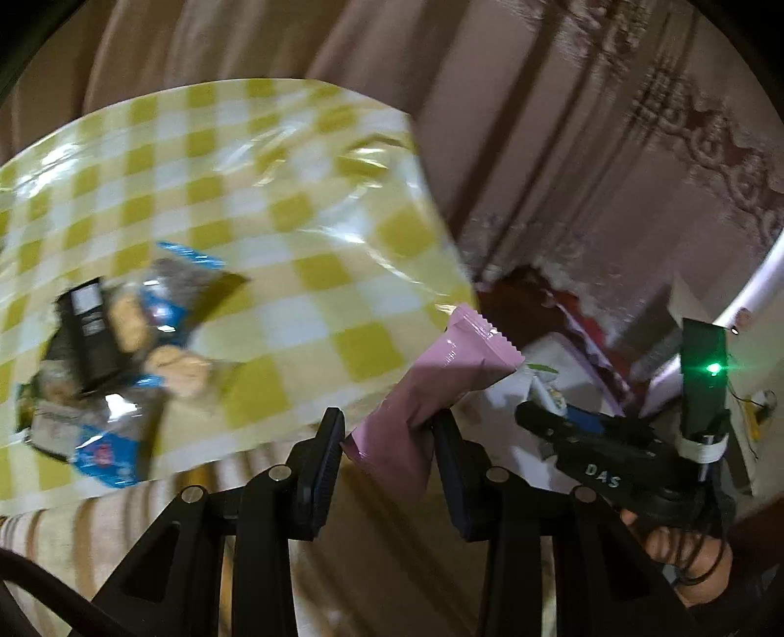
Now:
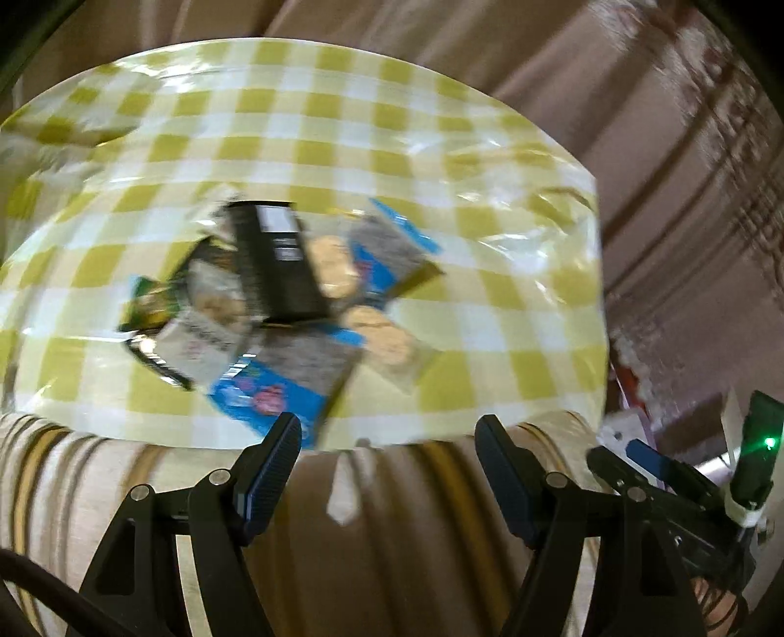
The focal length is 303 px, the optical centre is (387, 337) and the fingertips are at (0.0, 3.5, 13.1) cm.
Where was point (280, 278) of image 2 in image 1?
[88, 351]
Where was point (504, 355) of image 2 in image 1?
[324, 341]
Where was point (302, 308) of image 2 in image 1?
[104, 371]
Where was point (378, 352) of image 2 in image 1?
[176, 385]
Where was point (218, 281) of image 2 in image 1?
[57, 370]
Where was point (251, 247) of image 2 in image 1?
[70, 332]
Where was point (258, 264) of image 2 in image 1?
[75, 345]
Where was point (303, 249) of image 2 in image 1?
[106, 317]
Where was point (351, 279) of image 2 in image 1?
[140, 329]
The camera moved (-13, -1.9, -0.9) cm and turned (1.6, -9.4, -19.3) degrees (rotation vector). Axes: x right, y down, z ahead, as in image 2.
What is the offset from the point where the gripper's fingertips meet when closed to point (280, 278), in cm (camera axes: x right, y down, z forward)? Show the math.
Match in image 1: (88, 351)
Lens distortion: too large to triangulate
Estimated depth ~ 19.6 cm
Right of the camera ~ -7.4 cm
Down from the camera ~ -4.1 cm
Offset = (right, down, depth) - fingertips = (-7.4, -4.1, 19.6) - (0.0, 3.5, 13.1) = (-7.4, -7.6, 6.5) cm
Would closing now pinch that exact spot? no
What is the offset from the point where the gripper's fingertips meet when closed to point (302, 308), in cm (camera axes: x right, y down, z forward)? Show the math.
Match in image 1: (104, 371)
Lens distortion: too large to triangulate
Estimated depth ~ 19.2 cm
Right of the camera ~ -5.6 cm
Down from the camera ~ -1.9 cm
Offset = (right, down, depth) - fingertips = (-5.6, -1.9, 19.2) - (0.0, 3.5, 13.1) = (-5.6, -5.4, 6.1) cm
Would closing now pinch that exact spot? no
